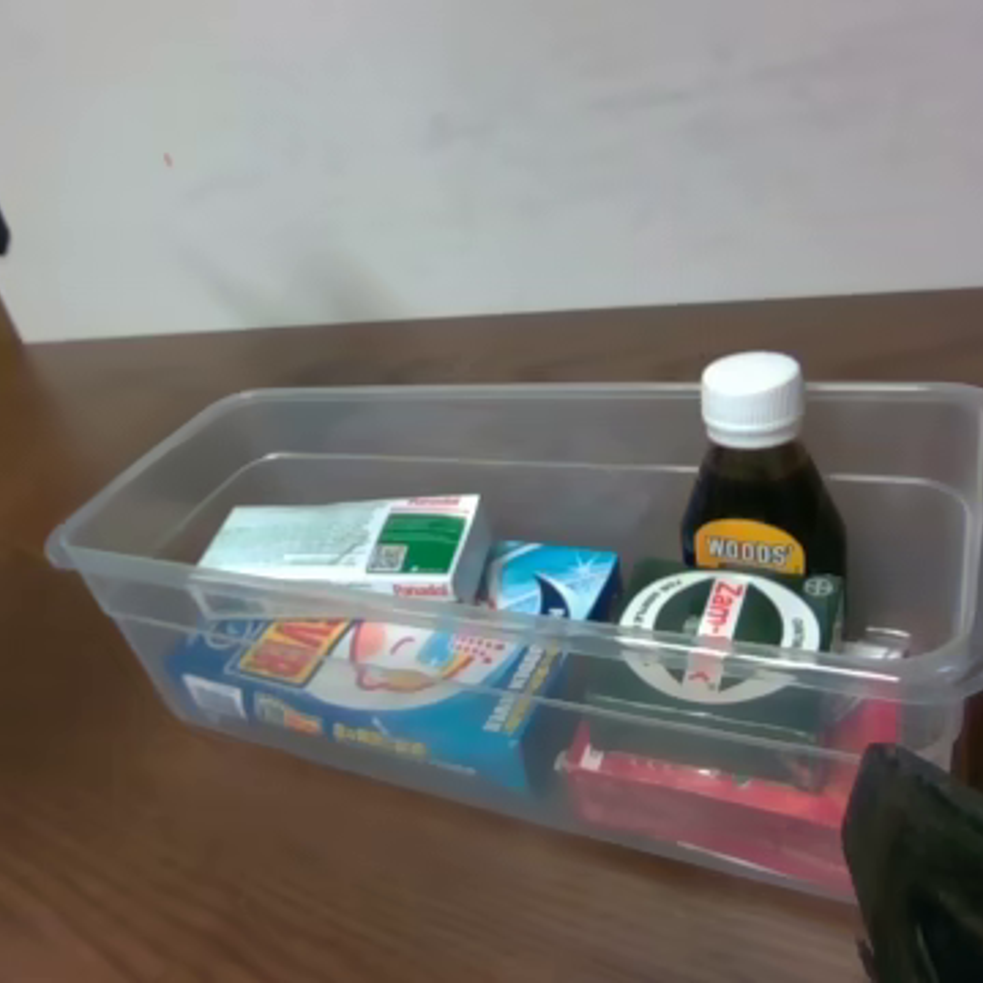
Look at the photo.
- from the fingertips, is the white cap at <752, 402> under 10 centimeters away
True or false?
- false
